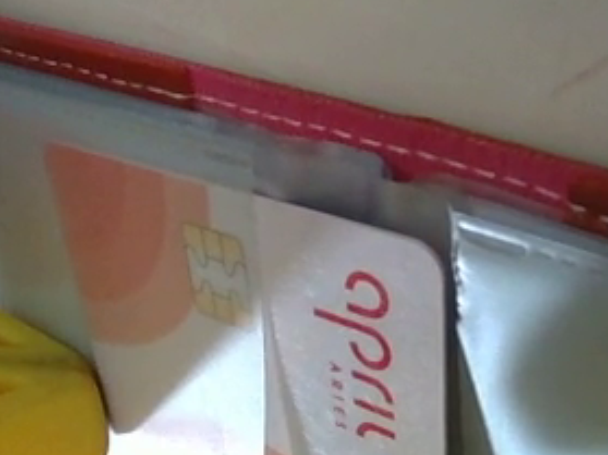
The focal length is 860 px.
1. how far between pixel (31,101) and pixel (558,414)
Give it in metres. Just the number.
0.070
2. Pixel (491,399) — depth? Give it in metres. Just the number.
0.077
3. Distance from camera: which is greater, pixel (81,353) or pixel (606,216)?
pixel (81,353)
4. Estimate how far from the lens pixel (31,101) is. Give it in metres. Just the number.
0.104
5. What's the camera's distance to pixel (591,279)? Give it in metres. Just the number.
0.066
